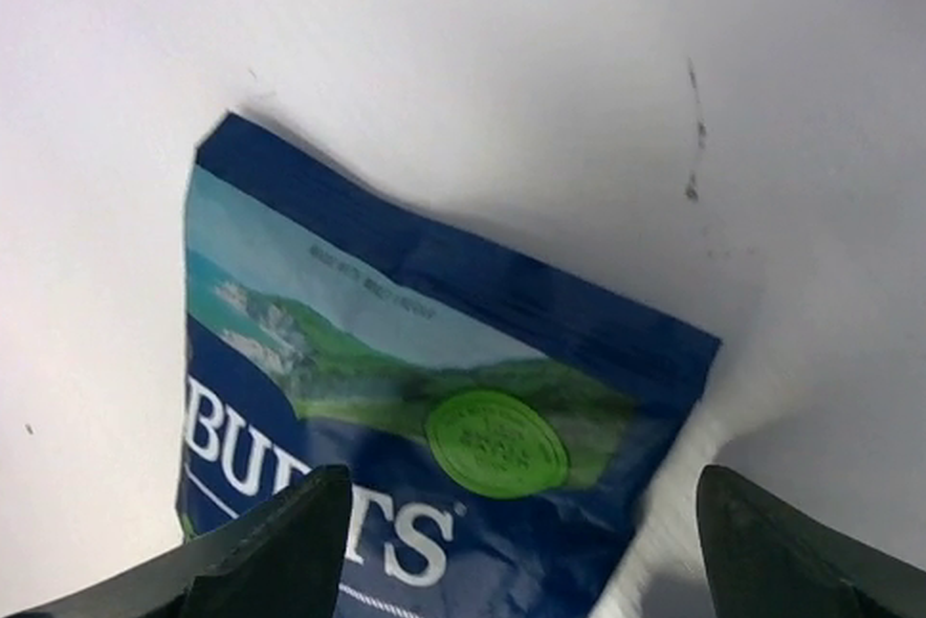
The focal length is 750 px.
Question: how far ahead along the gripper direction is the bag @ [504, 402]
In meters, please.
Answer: 0.01m

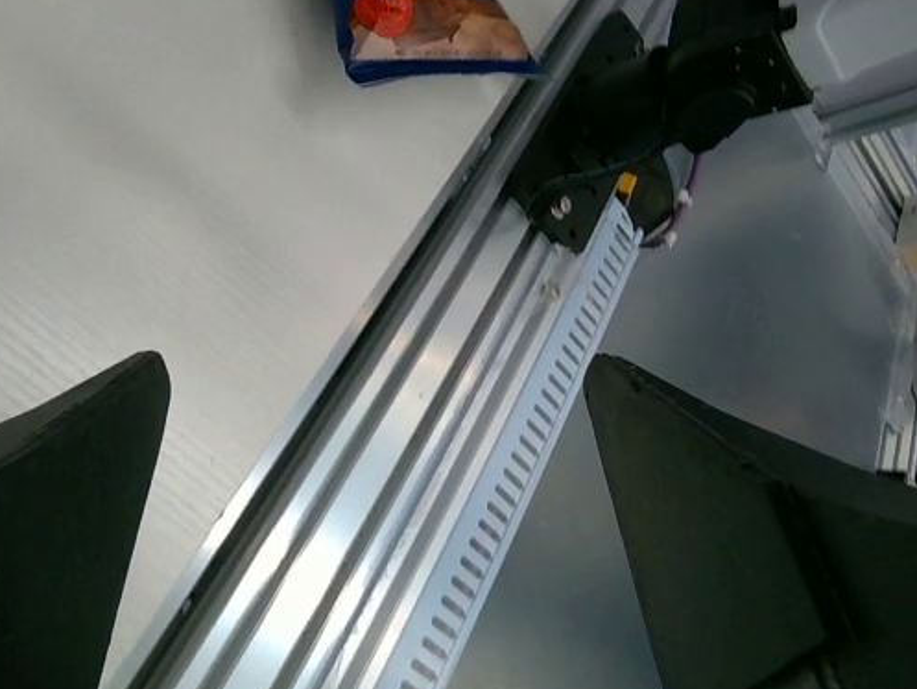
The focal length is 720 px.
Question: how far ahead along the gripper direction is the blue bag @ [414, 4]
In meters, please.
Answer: 0.27m

